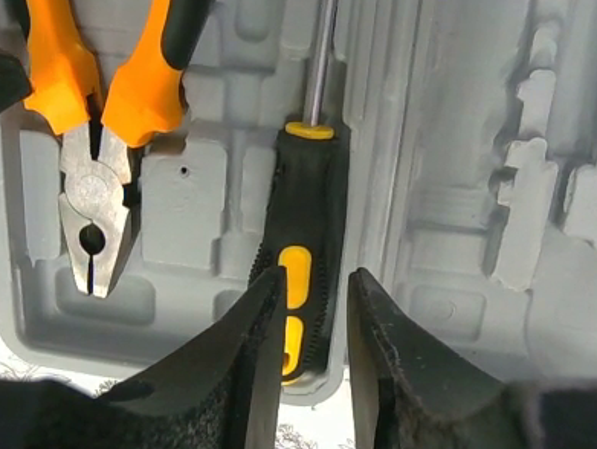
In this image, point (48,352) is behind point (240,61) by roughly 3.5 cm.
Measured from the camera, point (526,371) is 21.4 cm away.
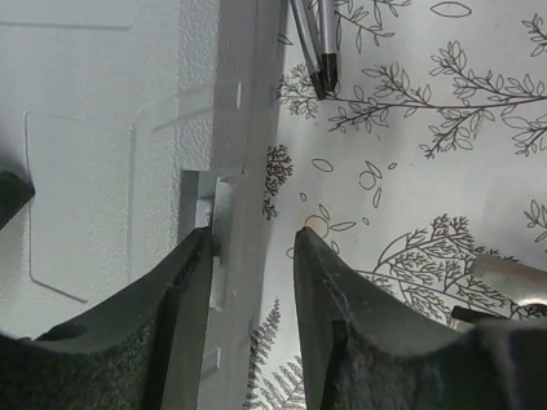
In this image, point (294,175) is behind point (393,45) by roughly 2.4 cm.
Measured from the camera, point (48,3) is 15.2 cm away.
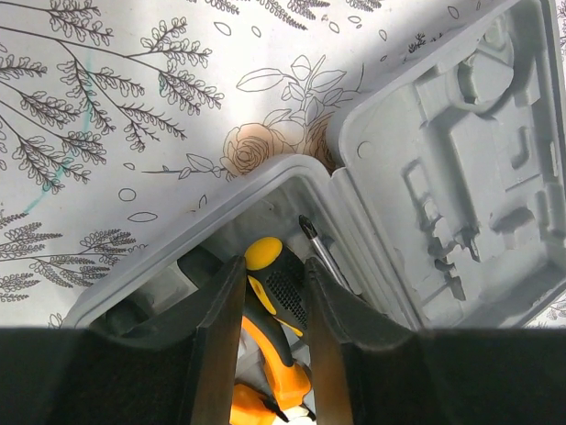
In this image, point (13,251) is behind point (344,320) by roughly 5.2 cm.
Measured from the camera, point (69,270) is 14.4 cm away.
